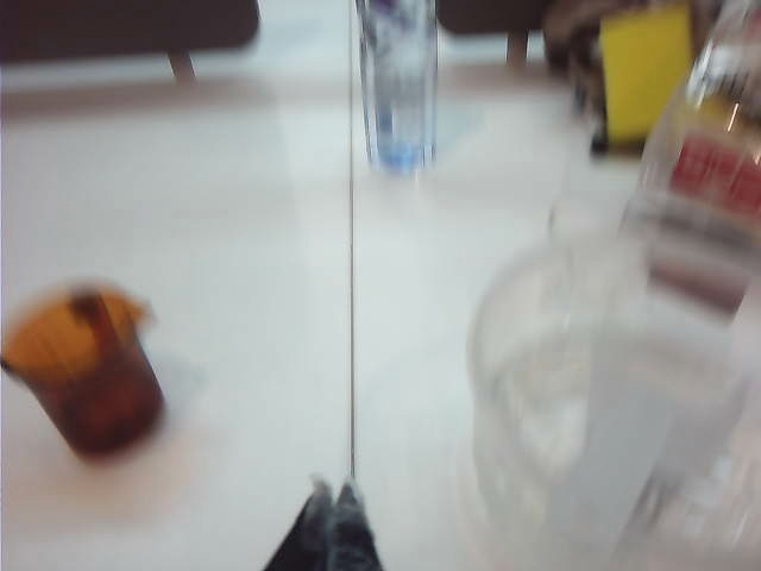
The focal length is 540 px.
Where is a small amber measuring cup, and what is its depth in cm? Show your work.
Pixel: (104, 401)
Endpoints: (43, 302), (150, 427)
Size in the image = √((150 − 43)² + (427 − 302)²) = 165 px
Actual size ≈ 8.1 cm
Depth = focal length × actual size / size in the image = 540 × 8.1 / 165 = 26.5 cm
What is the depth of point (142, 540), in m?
0.240
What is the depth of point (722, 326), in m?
0.272
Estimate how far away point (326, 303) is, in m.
0.347
